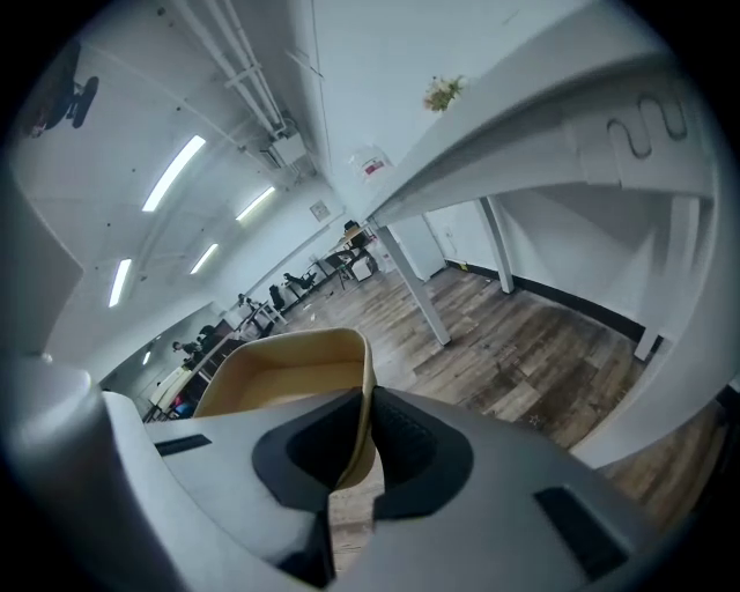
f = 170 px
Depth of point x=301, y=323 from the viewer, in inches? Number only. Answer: 129.7
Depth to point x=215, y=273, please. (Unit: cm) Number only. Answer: 482.7
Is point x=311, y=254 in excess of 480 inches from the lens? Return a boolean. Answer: false
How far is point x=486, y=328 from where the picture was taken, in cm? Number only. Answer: 77.8
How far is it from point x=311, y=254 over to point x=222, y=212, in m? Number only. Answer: 2.950
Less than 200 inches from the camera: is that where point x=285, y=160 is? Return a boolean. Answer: true
